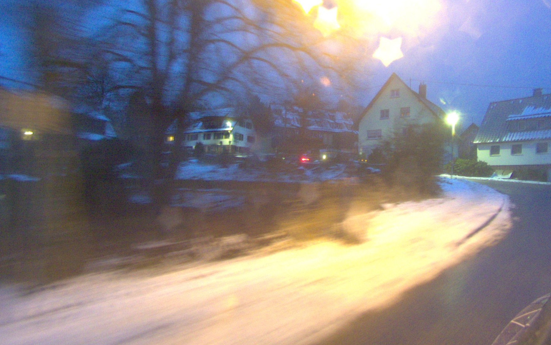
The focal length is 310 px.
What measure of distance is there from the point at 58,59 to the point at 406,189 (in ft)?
35.1

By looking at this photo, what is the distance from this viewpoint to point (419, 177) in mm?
12323

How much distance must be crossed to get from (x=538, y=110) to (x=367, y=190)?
114 ft

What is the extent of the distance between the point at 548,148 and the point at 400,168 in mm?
28555

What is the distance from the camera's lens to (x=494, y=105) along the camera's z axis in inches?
1512

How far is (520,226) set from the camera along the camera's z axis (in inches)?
315

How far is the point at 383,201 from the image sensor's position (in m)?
9.30

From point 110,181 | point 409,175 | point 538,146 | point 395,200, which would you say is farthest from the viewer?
point 538,146

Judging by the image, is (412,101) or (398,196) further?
(412,101)

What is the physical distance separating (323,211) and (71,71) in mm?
5696

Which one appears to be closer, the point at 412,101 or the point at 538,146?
the point at 538,146

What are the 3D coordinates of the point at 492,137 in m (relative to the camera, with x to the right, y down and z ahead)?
(24.22, -3.71, 34.92)

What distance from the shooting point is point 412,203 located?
9.84 metres

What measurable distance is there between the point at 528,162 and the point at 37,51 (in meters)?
41.1

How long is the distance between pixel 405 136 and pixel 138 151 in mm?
22784

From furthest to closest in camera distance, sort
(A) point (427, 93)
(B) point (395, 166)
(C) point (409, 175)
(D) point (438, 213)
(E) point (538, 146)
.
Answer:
1. (A) point (427, 93)
2. (E) point (538, 146)
3. (B) point (395, 166)
4. (C) point (409, 175)
5. (D) point (438, 213)

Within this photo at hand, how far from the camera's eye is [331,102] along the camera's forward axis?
15.4m

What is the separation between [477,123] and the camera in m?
74.5

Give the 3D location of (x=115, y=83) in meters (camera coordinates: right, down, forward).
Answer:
(-3.59, -1.92, 6.87)

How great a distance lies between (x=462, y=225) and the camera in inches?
283

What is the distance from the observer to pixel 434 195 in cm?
1218

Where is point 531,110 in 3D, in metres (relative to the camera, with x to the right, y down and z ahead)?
(27.50, -6.38, 33.65)

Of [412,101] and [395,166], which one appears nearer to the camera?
[395,166]
